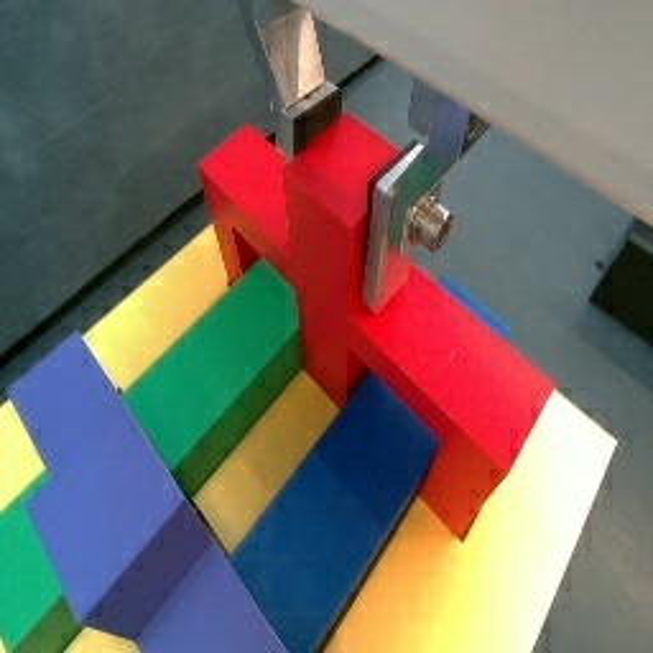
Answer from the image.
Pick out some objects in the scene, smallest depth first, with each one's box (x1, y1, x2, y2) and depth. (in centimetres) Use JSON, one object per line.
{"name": "blue block", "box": [8, 334, 273, 643], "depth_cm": 10.0}
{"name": "blue block", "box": [138, 548, 286, 653], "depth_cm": 12.0}
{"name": "blue block", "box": [232, 375, 436, 653], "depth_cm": 14.6}
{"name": "yellow board", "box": [326, 393, 615, 653], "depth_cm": 16.0}
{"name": "green block", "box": [125, 260, 301, 495], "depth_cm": 17.2}
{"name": "yellow board", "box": [194, 372, 337, 551], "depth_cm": 17.7}
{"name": "blue block", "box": [439, 278, 510, 339], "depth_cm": 19.2}
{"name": "yellow board", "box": [0, 227, 227, 510], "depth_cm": 22.9}
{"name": "black object", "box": [589, 222, 653, 344], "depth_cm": 26.9}

